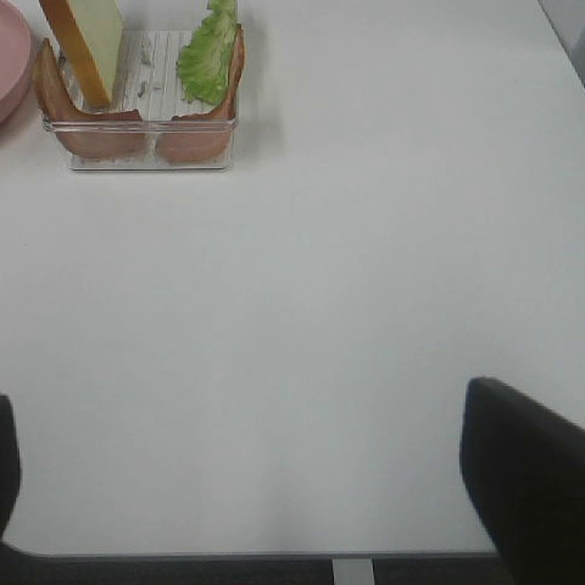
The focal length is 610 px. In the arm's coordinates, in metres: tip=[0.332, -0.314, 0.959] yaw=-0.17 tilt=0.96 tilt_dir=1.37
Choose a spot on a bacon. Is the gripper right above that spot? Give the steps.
Bacon: at (104, 135)
Spot straight below the gripper: (199, 583)
Offset right in the picture ≈ -0.072 m
Offset up in the picture ≈ 0.269 m
Picture right, in the arm's axes = (cos(yaw), sin(yaw)) = (cos(-0.17), sin(-0.17)) = (0.986, -0.169)
Picture up, in the arm's axes = (-sin(yaw), cos(yaw)) = (0.169, 0.986)
Move = offset right × picture right + offset up × picture up = -0.072 × (0.986, -0.169) + 0.269 × (0.169, 0.986) = (-0.026, 0.277) m
Target = tip + move = (0.332, -0.314) + (-0.026, 0.277) = (0.306, -0.037) m
Distance to move = √((-0.026)² + 0.277²) = 0.278 m
Lined up (within 0.02 m)? 0.278 ≥ 0.02, so no
